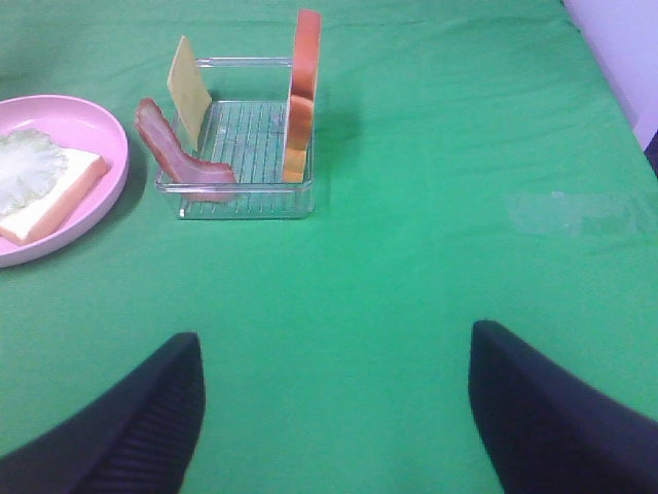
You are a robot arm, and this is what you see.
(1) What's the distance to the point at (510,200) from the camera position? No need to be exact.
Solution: approx. 47 cm
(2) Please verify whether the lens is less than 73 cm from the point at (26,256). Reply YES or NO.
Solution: YES
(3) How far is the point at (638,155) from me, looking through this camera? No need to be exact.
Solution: approx. 50 cm
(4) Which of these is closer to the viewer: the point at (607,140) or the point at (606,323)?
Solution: the point at (606,323)
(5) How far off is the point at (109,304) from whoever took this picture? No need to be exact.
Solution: approx. 40 cm
